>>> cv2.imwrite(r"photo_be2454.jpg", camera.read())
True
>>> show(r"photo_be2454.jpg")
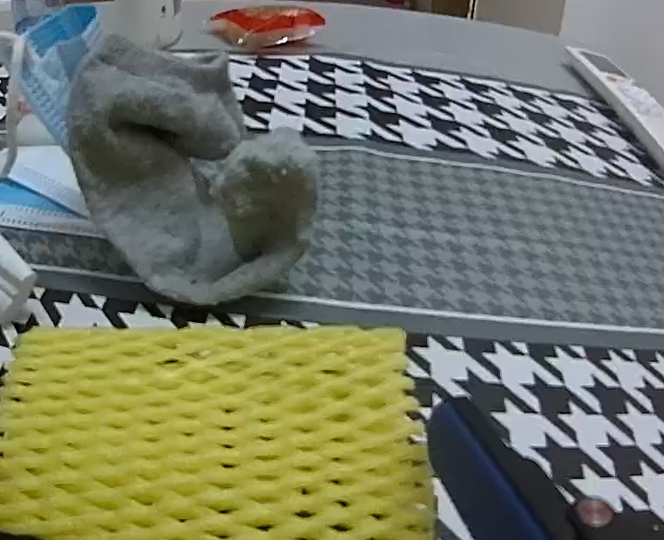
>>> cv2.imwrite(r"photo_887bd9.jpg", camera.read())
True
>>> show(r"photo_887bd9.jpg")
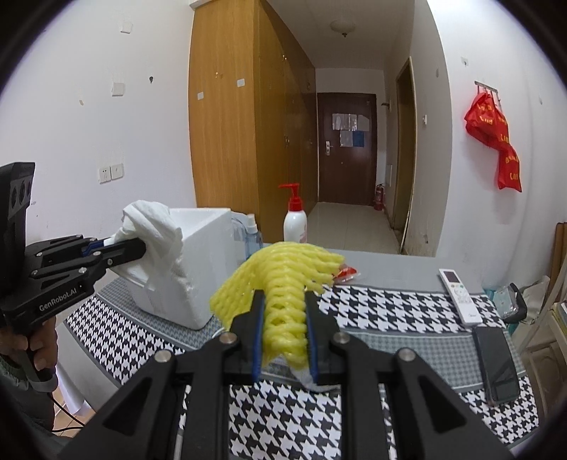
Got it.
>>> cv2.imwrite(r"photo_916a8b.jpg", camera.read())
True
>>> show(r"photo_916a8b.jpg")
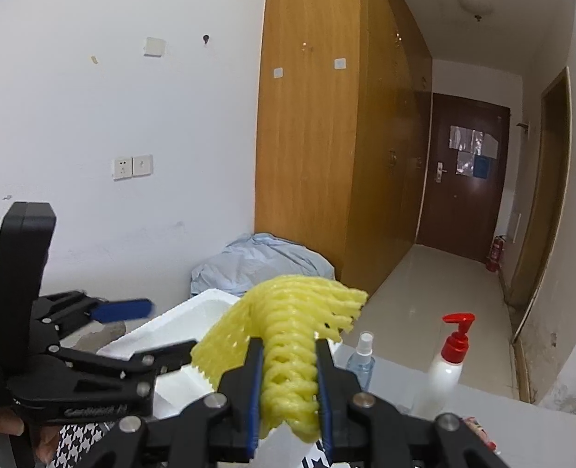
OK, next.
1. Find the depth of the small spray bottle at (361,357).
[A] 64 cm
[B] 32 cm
B
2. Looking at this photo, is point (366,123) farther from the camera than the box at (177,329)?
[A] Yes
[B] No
A
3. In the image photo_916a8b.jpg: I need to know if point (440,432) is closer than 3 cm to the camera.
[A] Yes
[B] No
B
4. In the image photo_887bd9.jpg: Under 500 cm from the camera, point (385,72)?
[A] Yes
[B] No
A
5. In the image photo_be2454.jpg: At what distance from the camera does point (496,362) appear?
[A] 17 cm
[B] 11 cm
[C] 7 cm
A
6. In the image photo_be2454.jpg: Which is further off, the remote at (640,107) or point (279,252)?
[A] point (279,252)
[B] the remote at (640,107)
B
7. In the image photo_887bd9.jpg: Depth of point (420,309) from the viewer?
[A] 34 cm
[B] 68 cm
A
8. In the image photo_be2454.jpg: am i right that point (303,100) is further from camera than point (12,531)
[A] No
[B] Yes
B
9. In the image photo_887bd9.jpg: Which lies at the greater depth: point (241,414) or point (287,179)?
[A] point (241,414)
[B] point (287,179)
B
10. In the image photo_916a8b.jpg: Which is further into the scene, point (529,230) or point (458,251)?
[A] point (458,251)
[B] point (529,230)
A
